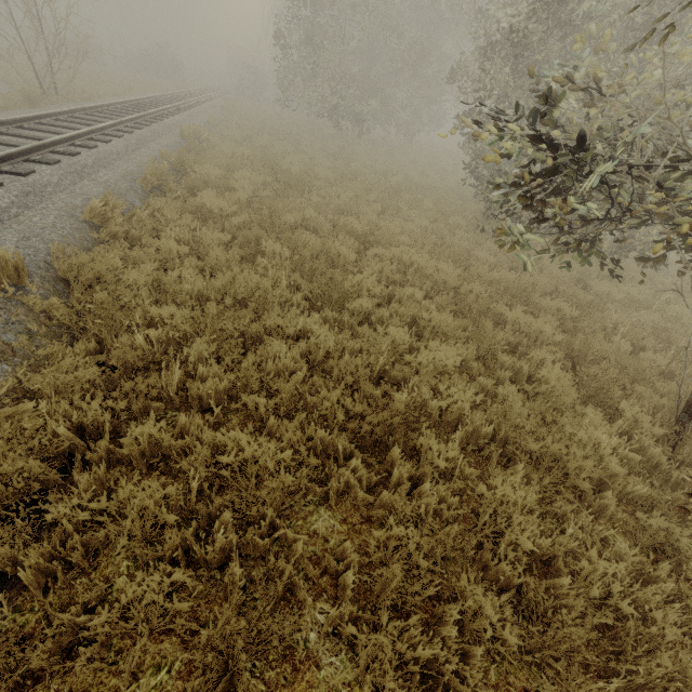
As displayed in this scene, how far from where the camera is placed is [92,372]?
3486 mm

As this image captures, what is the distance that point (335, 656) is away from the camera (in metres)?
2.27

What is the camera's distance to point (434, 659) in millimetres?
2160

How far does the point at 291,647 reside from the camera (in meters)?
2.27

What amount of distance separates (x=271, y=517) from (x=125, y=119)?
14.1 m

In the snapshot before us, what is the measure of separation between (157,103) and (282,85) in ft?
27.9

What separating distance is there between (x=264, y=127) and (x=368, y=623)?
2149 centimetres

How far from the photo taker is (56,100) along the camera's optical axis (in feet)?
45.2

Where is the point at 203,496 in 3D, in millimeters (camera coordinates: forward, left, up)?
(2939, 1208, -1281)

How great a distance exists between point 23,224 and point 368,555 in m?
6.40

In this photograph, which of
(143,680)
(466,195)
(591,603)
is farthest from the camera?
(466,195)

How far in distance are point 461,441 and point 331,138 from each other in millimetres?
22209

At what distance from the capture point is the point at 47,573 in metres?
2.29

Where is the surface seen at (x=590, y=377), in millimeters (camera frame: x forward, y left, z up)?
(4879, -3453, -450)

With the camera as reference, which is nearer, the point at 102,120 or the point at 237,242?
the point at 237,242

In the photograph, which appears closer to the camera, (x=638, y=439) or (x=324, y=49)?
(x=638, y=439)

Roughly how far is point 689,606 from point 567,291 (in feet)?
19.0

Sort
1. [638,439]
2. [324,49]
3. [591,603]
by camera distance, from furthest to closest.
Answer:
[324,49] > [638,439] > [591,603]

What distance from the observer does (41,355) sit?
361cm

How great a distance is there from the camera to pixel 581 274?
8.80m

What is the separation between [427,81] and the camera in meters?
22.1

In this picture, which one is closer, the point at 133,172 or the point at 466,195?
the point at 133,172
